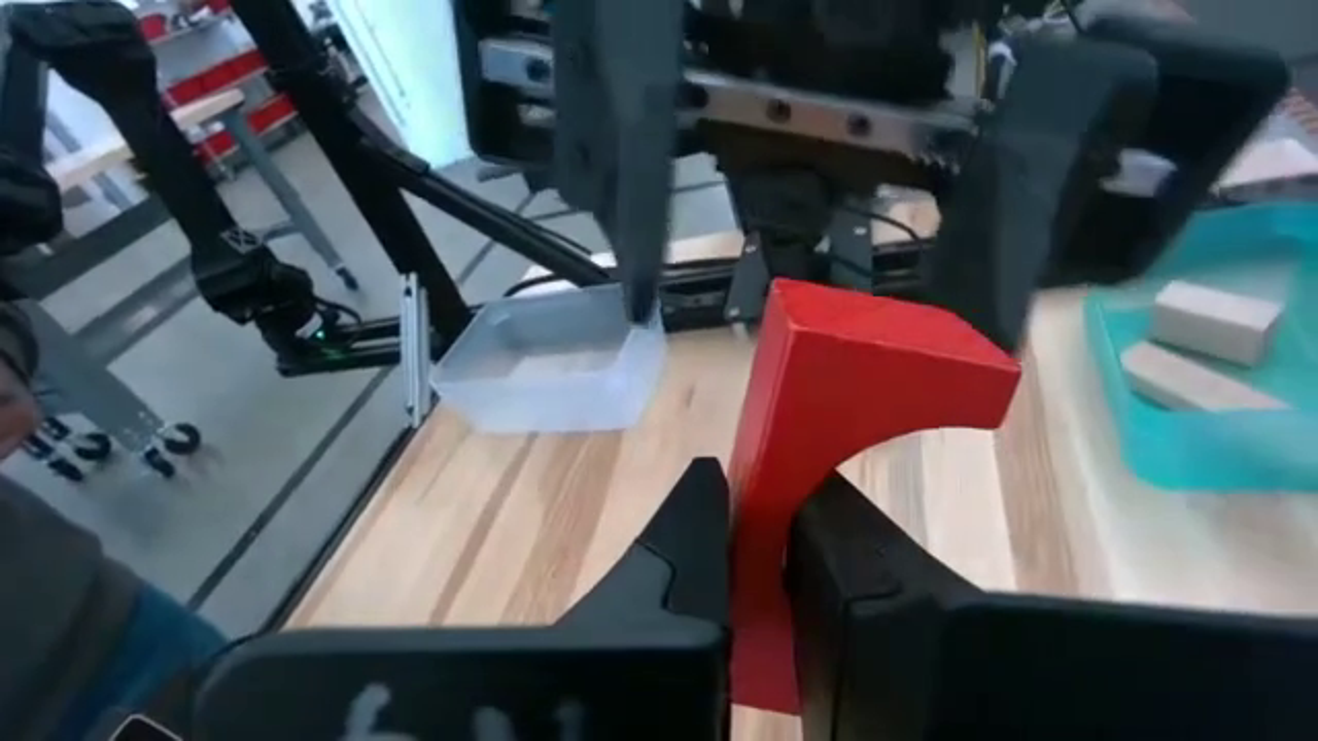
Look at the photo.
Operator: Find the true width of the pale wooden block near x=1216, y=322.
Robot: 4.2 centimetres.
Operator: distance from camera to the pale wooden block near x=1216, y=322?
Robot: 41.3 centimetres.
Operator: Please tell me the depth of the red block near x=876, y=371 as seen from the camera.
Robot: 8.2 centimetres.
